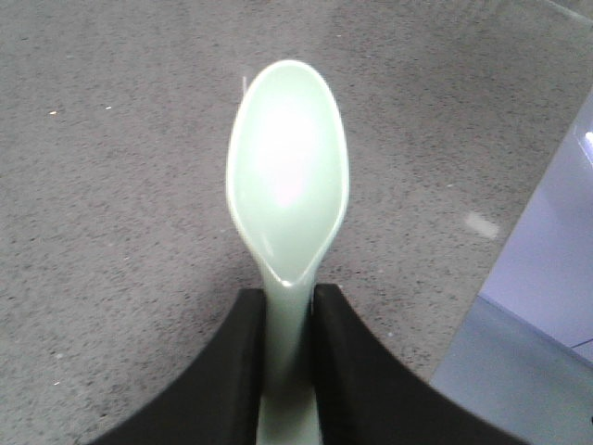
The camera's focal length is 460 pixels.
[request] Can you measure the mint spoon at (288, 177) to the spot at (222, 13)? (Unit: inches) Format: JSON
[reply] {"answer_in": 18.5}
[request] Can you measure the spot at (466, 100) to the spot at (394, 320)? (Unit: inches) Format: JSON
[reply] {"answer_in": 10.4}
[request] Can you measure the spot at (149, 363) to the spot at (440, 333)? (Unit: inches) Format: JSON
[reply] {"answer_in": 8.7}
